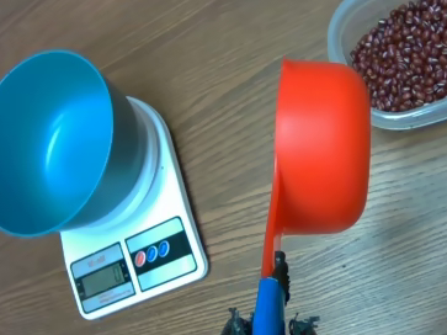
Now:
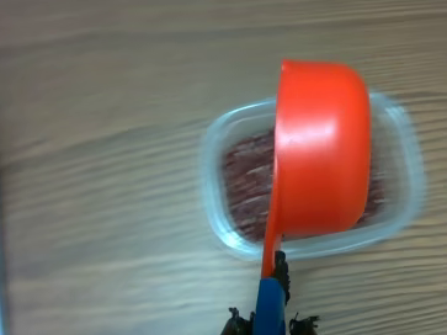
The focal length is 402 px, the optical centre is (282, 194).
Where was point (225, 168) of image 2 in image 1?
[359, 61]
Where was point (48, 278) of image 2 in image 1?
[228, 206]
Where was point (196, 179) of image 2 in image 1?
hidden
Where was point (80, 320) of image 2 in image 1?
[260, 235]
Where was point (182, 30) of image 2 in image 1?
out of view
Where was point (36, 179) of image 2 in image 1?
[202, 129]
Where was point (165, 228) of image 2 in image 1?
hidden
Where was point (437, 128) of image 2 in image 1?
out of view
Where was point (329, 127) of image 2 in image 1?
moved
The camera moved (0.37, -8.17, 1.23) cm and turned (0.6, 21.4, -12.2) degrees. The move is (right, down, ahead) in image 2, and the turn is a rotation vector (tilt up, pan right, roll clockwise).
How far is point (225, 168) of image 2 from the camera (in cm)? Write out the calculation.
Match in image 1: (359, 61)
Lens distortion: small
Corrected for the turn = (359, 61) rotated by (-0.6, -21.4, 12.2) degrees = (234, 70)
Parallax in y = 70 − 168 = -98 px
Pixels from centre = 70 − 194 = -124 px
Depth = (focal length × move down − pixels from centre × move ahead) ÷ parallax = (402 × (-8.17) − (-124) × 1.23) ÷ (-98) = (-3284.34 − (-152.52)) ÷ (-98) = -3131.82 ÷ (-98) = 32.0 cm
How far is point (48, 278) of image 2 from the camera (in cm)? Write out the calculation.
Match in image 1: (228, 206)
Lens distortion: small
Corrected for the turn = (228, 206) rotated by (-0.6, -21.4, 12.2) degrees = (58, 181)
Parallax in y = 181 − 278 = -97 px
Pixels from centre = 181 − 194 = -13 px
Depth = (focal length × move down − pixels from centre × move ahead) ÷ parallax = (402 × (-8.17) − (-13) × 1.23) ÷ (-97) = (-3284.34 − (-15.99)) ÷ (-97) = -3268.35 ÷ (-97) = 33.7 cm
